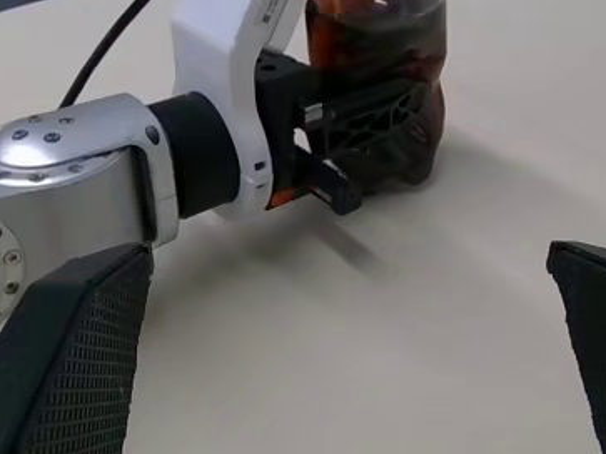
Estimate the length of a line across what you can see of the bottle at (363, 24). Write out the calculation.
Real size ≈ 6.1 cm
Edge pixels: (308, 26), (444, 22)
Size in pixels = √((444 − 308)² + (26 − 22)²) = 136 px
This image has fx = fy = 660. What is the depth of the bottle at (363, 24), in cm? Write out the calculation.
Distance = focal length × real size ÷ size in pixels = 660 × 6.1 ÷ 136 = 29.6 cm
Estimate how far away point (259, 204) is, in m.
0.27
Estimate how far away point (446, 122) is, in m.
0.37
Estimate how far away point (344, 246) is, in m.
0.30
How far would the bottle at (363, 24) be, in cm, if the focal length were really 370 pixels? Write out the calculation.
Distance = focal length × real size ÷ size in pixels = 370 × 6.1 ÷ 136 = 16.6 cm
